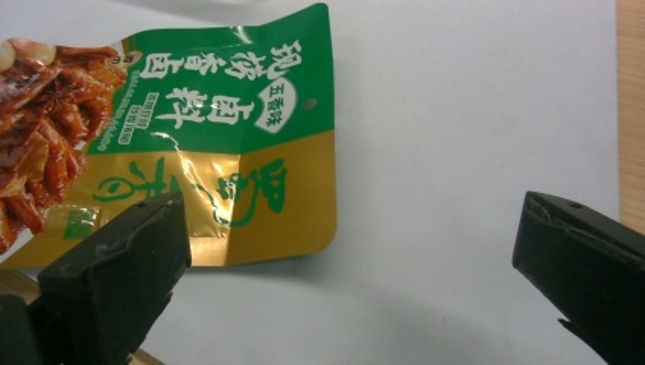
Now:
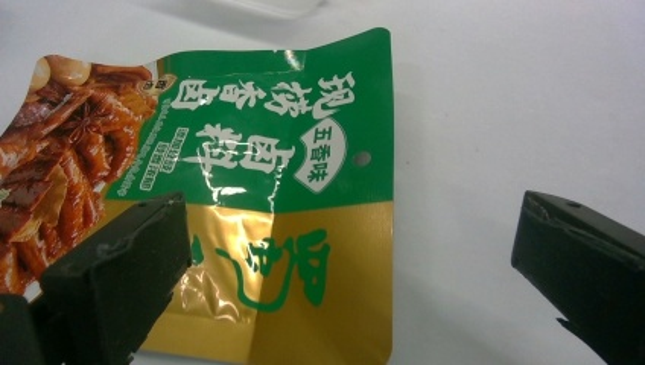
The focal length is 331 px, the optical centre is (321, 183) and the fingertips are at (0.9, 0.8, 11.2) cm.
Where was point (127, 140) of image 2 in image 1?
[101, 106]
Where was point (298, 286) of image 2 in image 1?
[263, 202]
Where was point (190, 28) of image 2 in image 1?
[150, 14]
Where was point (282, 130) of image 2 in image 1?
[242, 90]
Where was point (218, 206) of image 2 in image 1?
[191, 151]
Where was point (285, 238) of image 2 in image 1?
[250, 170]
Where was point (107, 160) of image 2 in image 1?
[84, 123]
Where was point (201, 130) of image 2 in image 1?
[170, 93]
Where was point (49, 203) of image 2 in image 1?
[32, 162]
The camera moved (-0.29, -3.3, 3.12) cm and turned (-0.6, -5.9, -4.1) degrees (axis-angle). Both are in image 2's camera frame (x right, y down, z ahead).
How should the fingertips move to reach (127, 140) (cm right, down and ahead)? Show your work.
Match in image 1: (101, 106)
Lens distortion: small
Without the rotation = (101, 106) rotated by (0.6, 5.9, 4.1) degrees = (152, 93)
Disparity in y = 93 - 140 = -47 px
Pixels from centre = 93 - 183 = -90 px
Depth = (focal length * move down - pixels from centre * move ahead) / disparity = (331 * (-3.3) - (-90) * 3.12) / (-47) = (-1092.3 - (-280.8)) / (-47) = -811.5 / (-47) = 17.3 cm
Right of the camera = (x - centre x) * depth / focal length = (127 - 321) * 17.3 / 331 = -10.1 cm
Down from the camera = (y - centre y) * depth / focal length = (140 - 183) * 17.3 / 331 = -2.2 cm
Offset = (right, down, depth) - fingertips = (-10.1, -2.2, 17.3) - (0.9, 0.8, 11.2) = (-11.0, -3.0, 6.1) cm
Between the fingers? no
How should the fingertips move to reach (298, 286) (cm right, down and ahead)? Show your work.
Match in image 1: (263, 202)
Lens distortion: small
Without the rotation = (263, 202) rotated by (0.6, 5.9, 4.1) degrees = (297, 195)
Disparity in y = 195 - 286 = -91 px
Pixels from centre = 195 - 183 = 12 px
Depth = (focal length * move down - pixels from centre * move ahead) / disparity = (331 * (-3.3) - 12 * 3.12) / (-91) = (-1092.3 - 37.44) / (-91) = -1129.74 / (-91) = 12.4 cm
Right of the camera = (x - centre x) * depth / focal length = (298 - 321) * 12.4 / 331 = -0.9 cm
Down from the camera = (y - centre y) * depth / focal length = (286 - 183) * 12.4 / 331 = 3.9 cm
Offset = (right, down, depth) - fingertips = (-0.9, 3.9, 12.4) - (0.9, 0.8, 11.2) = (-1.8, 3.1, 1.2) cm
Between the fingers? no
